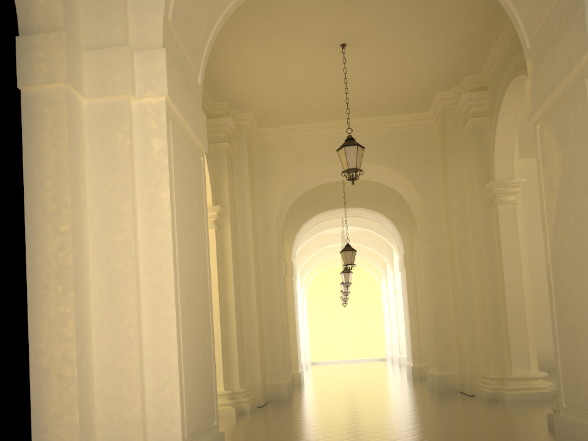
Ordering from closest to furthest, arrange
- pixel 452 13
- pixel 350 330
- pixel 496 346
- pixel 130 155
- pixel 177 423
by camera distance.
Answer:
pixel 177 423 < pixel 130 155 < pixel 452 13 < pixel 496 346 < pixel 350 330

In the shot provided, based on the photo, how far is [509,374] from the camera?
10373 millimetres

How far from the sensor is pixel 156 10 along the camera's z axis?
5233 millimetres

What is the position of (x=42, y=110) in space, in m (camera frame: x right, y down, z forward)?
(-2.06, -0.89, 4.68)

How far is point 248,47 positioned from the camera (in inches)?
404

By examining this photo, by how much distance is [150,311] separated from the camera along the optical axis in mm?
4646

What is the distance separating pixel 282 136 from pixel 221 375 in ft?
20.0

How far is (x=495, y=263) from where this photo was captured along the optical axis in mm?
11088

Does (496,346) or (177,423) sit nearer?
(177,423)

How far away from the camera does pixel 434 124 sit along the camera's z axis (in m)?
13.6

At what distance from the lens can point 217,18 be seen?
21.4 feet

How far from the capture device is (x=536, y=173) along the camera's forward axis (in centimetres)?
1774

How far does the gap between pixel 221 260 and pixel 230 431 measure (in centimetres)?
410

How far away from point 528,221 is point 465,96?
7.35 m

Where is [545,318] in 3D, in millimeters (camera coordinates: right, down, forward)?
(7754, 3012, 16734)

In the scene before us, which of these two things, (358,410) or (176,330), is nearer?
(176,330)

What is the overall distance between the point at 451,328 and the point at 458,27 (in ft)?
20.7

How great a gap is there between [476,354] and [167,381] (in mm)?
8670

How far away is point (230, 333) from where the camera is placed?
1123 centimetres

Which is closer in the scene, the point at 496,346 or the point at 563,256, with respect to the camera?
the point at 563,256

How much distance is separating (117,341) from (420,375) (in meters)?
13.8

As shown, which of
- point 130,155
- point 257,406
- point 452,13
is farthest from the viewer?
point 257,406

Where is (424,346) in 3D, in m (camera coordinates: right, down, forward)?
(4.08, 3.91, 16.74)
